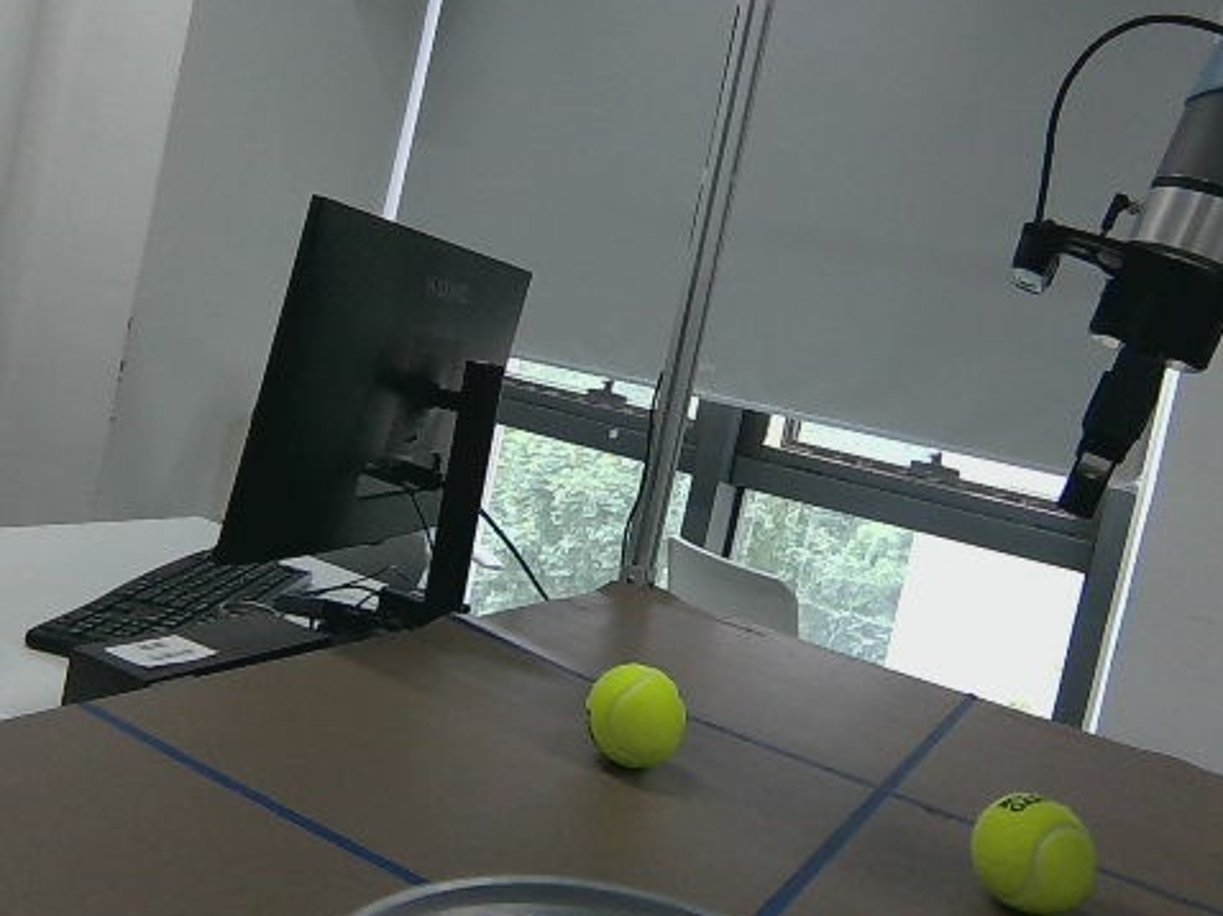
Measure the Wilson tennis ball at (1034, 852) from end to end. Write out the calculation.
Physical size ≈ 6.4 cm
Endpoints: (1015, 909), (1051, 802)
Size in pixels = √((1051 − 1015)² + (909 − 802)²) = 113 px
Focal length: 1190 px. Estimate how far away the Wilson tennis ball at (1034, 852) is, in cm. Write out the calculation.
Depth = focal length × physical size / size in pixels = 1190 × 6.4 / 113 = 67.4 cm
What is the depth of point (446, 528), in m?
1.169
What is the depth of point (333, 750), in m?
0.726
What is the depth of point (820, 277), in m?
2.442
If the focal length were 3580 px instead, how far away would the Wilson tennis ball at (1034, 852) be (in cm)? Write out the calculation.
Depth = focal length × physical size / size in pixels = 3580 × 6.4 / 113 = 202.8 cm
